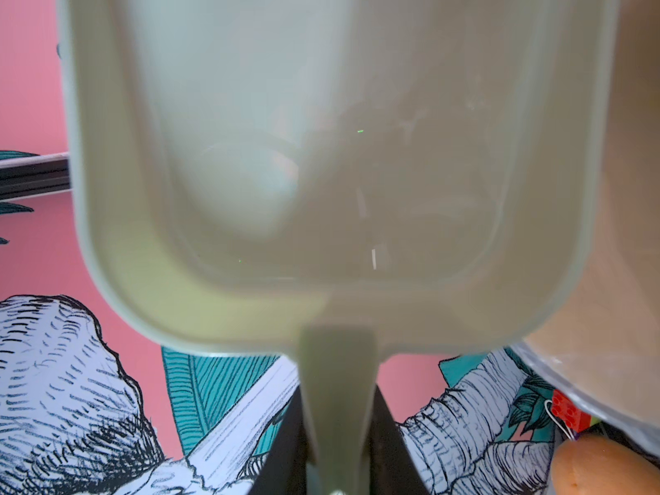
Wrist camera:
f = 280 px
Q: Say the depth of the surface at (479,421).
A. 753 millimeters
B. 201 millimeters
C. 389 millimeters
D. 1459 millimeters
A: C. 389 millimeters
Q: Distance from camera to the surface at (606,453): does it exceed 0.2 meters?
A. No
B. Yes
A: B. Yes
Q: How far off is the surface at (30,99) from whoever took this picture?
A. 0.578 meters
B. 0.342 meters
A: B. 0.342 meters
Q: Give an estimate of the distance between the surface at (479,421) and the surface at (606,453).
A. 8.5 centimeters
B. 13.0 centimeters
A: B. 13.0 centimeters
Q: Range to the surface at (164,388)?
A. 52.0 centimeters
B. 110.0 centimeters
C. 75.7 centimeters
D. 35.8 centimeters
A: D. 35.8 centimeters
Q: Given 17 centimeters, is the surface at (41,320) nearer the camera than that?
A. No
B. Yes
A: A. No
